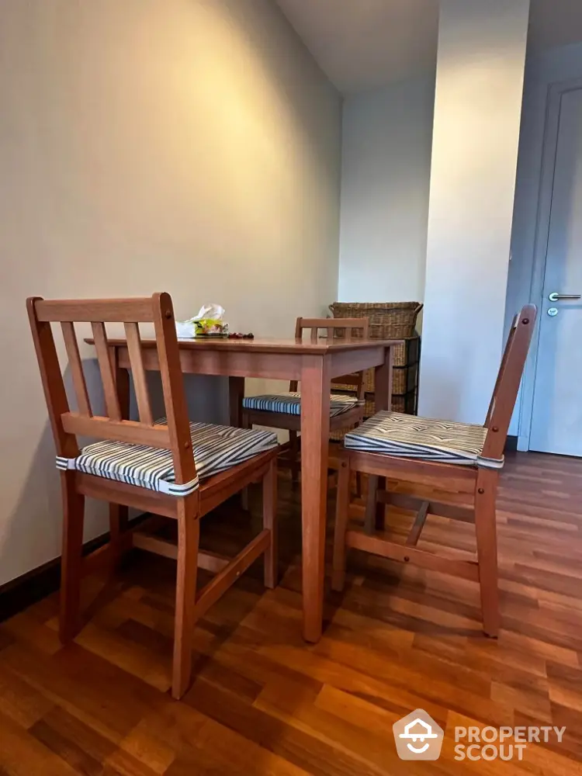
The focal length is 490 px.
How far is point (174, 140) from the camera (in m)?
1.764
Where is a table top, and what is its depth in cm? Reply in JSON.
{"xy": [266, 344], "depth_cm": 125.7}
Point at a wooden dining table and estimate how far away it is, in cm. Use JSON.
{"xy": [313, 415], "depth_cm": 115.1}
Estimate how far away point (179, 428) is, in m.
1.021
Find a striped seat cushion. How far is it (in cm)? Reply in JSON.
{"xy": [161, 463], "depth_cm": 111.5}
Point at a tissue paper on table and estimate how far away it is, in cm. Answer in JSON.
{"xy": [203, 323], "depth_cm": 160.7}
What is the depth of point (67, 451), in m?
1.176
